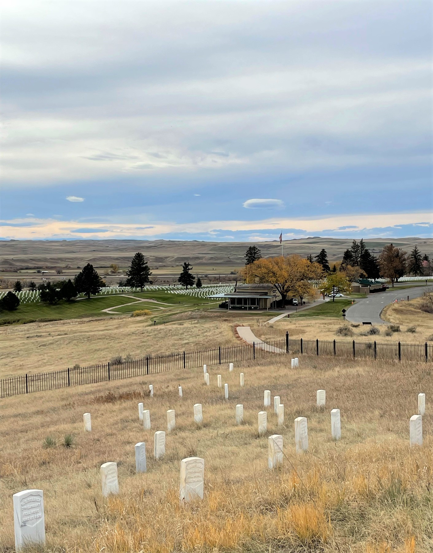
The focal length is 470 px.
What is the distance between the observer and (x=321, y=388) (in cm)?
1938

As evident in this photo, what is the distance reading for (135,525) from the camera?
19.4ft

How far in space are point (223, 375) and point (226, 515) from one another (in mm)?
20120

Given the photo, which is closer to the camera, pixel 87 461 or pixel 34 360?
pixel 87 461

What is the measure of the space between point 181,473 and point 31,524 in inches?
81.1

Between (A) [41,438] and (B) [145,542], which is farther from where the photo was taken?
(A) [41,438]

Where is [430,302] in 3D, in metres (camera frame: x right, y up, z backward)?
(32.21, -3.86, -71.12)

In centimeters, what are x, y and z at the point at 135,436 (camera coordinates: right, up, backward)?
(-246, -486, -1432)

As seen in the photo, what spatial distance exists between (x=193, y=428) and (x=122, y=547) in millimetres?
9503

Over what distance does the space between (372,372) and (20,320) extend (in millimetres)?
69497

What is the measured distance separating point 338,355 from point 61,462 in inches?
816

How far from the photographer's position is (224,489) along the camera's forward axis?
7188mm

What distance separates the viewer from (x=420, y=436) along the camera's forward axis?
9734 mm

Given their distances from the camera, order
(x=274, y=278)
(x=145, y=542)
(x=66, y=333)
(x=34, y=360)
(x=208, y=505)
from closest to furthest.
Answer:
(x=145, y=542) → (x=208, y=505) → (x=34, y=360) → (x=66, y=333) → (x=274, y=278)

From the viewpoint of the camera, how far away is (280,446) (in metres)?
8.77

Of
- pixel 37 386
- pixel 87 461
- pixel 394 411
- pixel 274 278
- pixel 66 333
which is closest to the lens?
pixel 87 461

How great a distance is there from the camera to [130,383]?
87.7ft

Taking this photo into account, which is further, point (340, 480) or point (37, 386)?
point (37, 386)

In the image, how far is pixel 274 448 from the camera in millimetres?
8602

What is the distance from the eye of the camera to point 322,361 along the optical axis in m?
27.3

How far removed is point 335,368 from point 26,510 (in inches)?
818

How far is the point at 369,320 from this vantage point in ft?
184

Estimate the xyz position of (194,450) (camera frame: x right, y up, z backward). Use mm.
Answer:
(-540, -4313, -11695)
